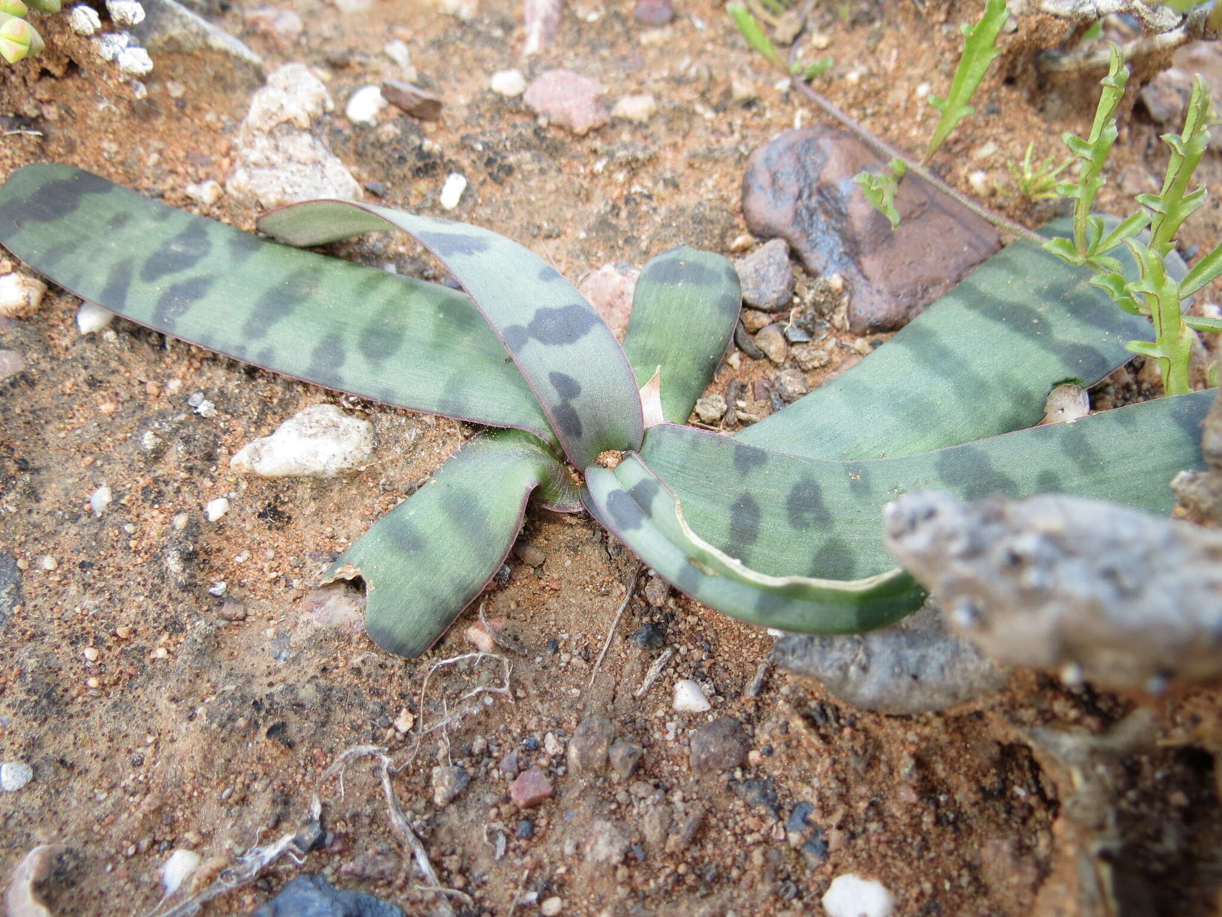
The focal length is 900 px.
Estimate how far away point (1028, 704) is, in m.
0.108
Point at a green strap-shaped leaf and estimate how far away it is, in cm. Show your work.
Pixel: (857, 494)
Edge pixels: (617, 533), (1199, 445)
Apparent size = √((1199 - 617)² + (533 - 445)²) = 589 px
Real size ≈ 8.2 cm
Distance = focal length × real size / apparent size = 900 × 8.2 / 589 = 12.5 cm
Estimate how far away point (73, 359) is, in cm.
15.0
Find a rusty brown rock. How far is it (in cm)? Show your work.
Pixel: (858, 230)
Edge pixels: (748, 162), (958, 282)
Apparent size = √((958 - 748)² + (282 - 162)²) = 242 px
Real size ≈ 4.5 cm
Distance = focal length × real size / apparent size = 900 × 4.5 / 242 = 16.7 cm
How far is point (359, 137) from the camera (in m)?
0.177
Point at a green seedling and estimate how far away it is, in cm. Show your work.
Pixel: (1035, 177)
Edge pixels: (997, 186), (1072, 164)
Apparent size = √((1072 - 997)² + (186 - 164)²) = 78 px
Real size ≈ 1.4 cm
Distance = focal length × real size / apparent size = 900 × 1.4 / 78 = 16.2 cm
